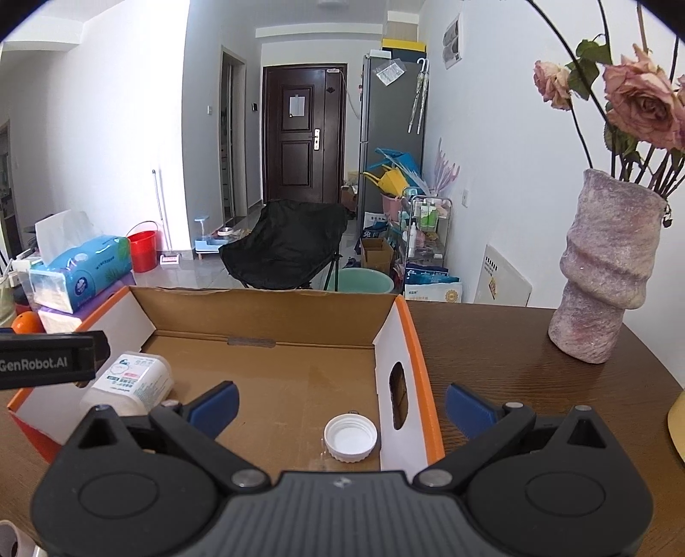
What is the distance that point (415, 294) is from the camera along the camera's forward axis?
150.7cm

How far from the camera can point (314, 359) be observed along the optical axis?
1.087 feet

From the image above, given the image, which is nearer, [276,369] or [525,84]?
[276,369]

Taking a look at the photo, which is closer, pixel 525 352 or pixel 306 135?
pixel 525 352

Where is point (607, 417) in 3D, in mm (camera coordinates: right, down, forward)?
(288, 119, 244)

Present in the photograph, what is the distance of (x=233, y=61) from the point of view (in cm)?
260.7

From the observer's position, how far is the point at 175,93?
5.898 feet

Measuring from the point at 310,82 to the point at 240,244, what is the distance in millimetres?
3389

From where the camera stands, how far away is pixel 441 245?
5.866 ft

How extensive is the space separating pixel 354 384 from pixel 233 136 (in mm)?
3846

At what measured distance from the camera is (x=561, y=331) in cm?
35.0

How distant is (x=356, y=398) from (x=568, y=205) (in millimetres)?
823

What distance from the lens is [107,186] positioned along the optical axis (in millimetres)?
2124

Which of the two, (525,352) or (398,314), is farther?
(525,352)

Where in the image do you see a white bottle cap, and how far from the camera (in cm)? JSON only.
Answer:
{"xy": [351, 438], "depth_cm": 23.2}

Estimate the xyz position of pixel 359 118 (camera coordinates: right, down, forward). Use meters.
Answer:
(0.202, -2.541, 3.714)

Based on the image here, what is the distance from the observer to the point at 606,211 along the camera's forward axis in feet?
0.823

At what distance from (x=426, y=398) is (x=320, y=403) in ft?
0.381
